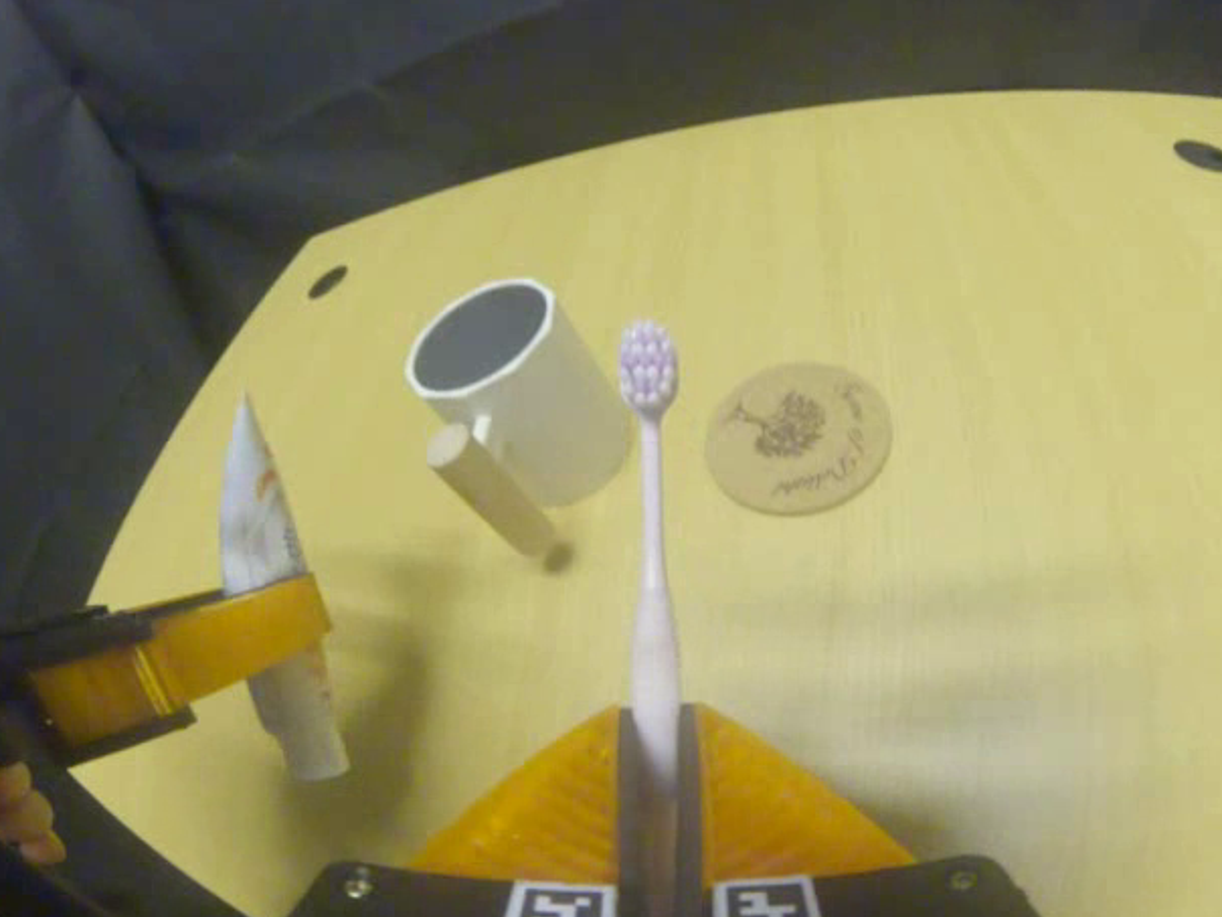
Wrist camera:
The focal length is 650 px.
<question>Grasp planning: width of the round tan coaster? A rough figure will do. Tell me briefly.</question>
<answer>The real width of the round tan coaster is roughly 90 millimeters.</answer>
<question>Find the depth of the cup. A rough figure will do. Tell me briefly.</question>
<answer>Seen from the camera, the cup lies at a depth of 263 millimeters.</answer>
